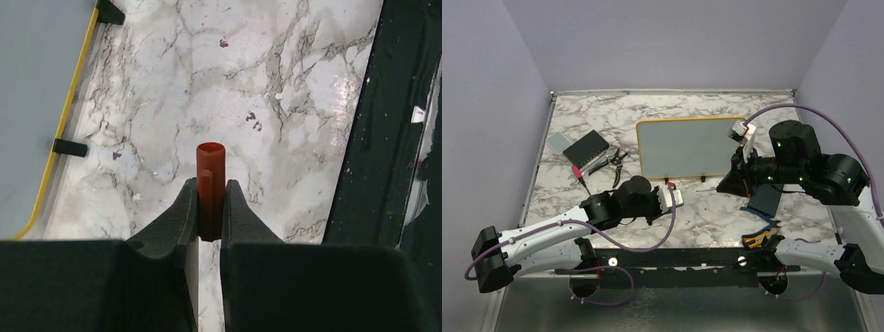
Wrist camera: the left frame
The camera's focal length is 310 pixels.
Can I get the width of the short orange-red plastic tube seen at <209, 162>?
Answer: 1.0 centimetres or so.
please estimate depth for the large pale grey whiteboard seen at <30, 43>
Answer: About 24.6 centimetres.
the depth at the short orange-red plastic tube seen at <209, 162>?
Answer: It's 11.1 centimetres away.
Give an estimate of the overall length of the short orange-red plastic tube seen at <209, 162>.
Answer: close to 4.0 centimetres
